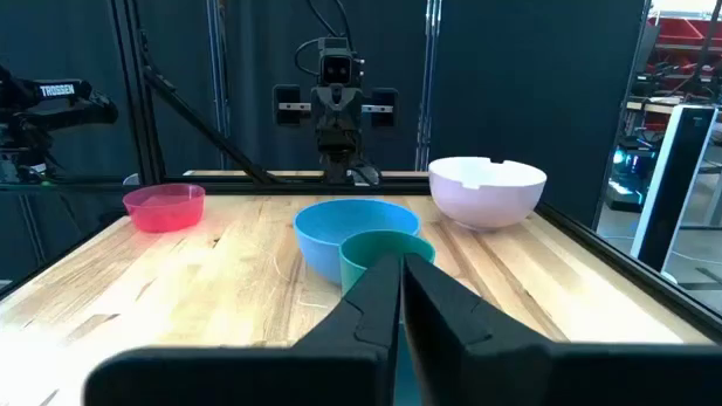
The distance from the camera to the spot at pixel (x=94, y=109) is 62 centimetres.
Comparing the spot at pixel (x=438, y=203) and the spot at pixel (x=28, y=59), the smaller distance from the camera belongs to the spot at pixel (x=438, y=203).
Of the spot at pixel (x=620, y=75) and the spot at pixel (x=111, y=343), the one sitting further away is the spot at pixel (x=620, y=75).
The spot at pixel (x=243, y=269) is at a depth of 47 centimetres.
